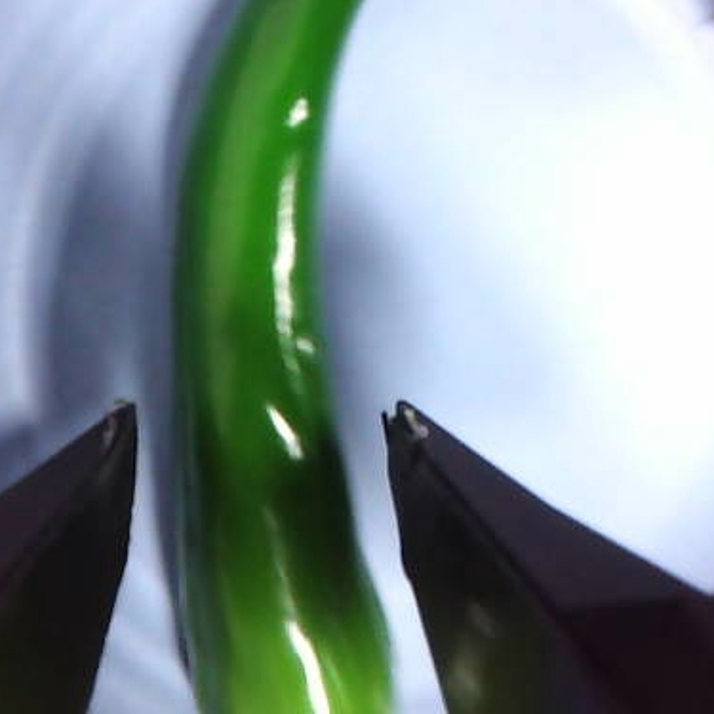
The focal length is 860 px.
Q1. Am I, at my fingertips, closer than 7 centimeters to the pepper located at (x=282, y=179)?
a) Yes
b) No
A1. a

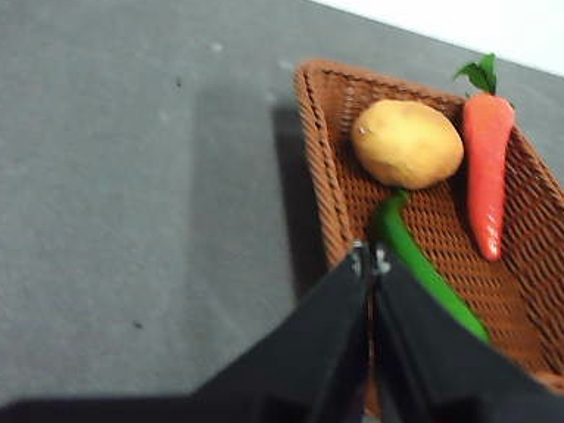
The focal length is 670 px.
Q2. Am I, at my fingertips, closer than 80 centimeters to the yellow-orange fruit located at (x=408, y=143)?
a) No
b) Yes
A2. b

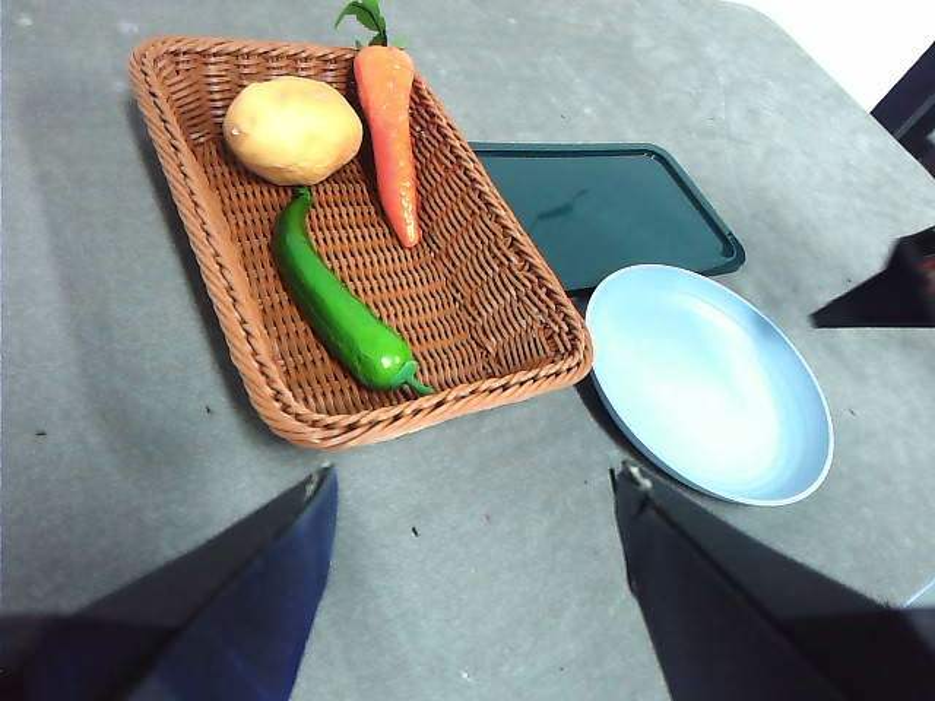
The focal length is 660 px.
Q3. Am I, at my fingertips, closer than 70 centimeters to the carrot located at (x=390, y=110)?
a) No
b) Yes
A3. b

